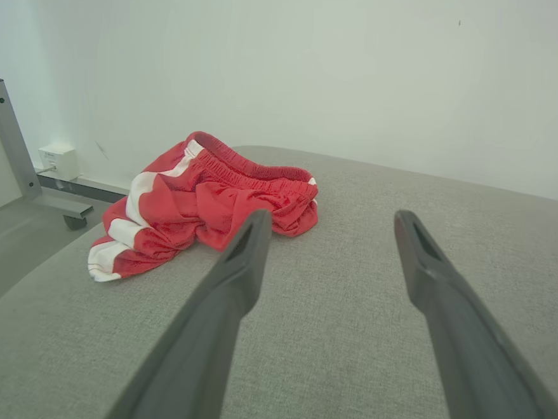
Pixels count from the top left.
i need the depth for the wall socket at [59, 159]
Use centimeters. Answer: I'd say 83.6 cm.
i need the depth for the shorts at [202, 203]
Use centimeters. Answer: I'd say 28.1 cm.
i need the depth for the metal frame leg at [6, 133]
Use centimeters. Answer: I'd say 66.5 cm.
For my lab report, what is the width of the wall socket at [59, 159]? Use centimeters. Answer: Close to 9.2 cm.
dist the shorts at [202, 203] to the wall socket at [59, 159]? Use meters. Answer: Somewhere around 0.853 m.
